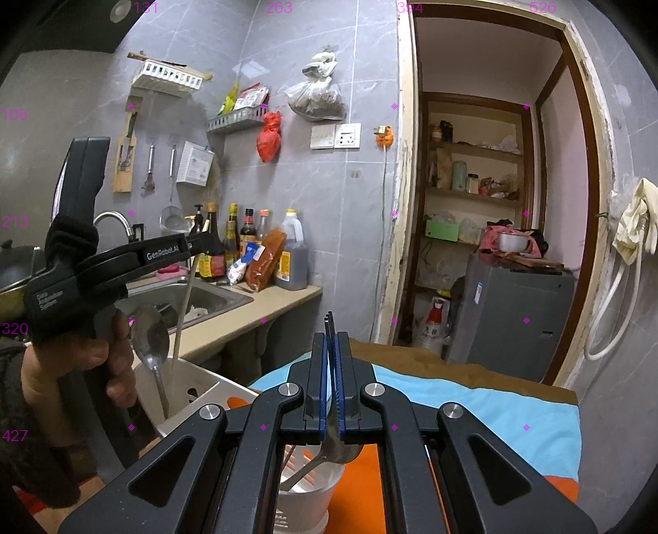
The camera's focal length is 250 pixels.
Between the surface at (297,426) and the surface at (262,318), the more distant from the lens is the surface at (262,318).
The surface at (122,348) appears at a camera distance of 11.8 centimeters.
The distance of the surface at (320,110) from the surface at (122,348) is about 79.3 centimeters.
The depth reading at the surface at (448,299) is 174.2 centimeters.
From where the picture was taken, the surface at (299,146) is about 79.7 centimeters away.
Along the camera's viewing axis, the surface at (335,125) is 72.0 centimeters out.
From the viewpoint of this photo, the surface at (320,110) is 66.9 centimeters away.
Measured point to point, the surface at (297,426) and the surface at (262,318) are 55.2 centimeters apart.
